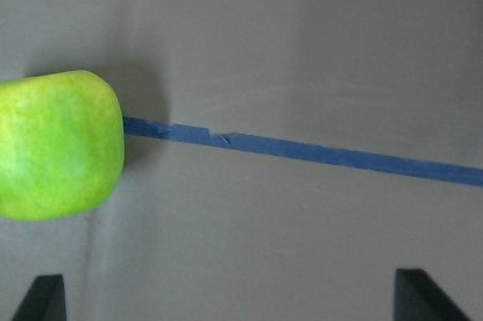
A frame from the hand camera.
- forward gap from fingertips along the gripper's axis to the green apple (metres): 0.102
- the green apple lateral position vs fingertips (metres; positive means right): -0.082
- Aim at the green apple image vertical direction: up
